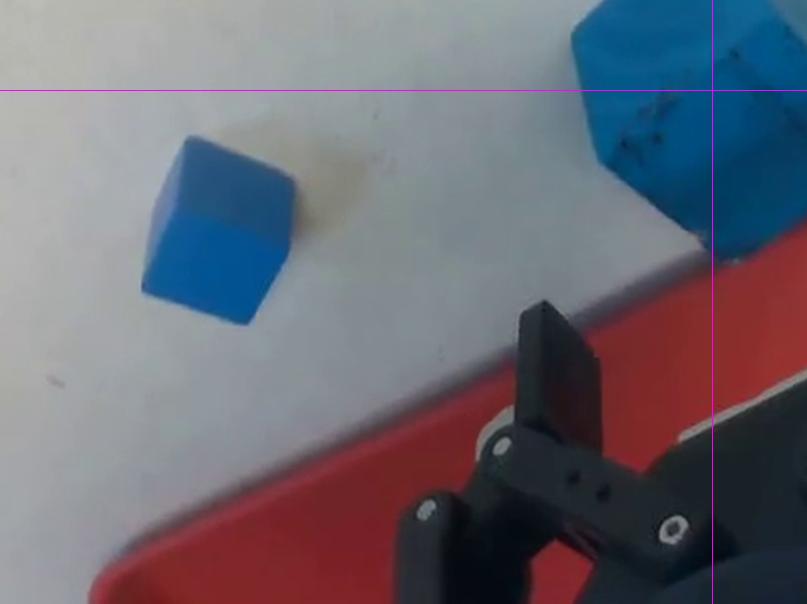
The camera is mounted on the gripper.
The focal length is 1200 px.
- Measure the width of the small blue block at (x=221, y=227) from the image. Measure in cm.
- 3.6 cm
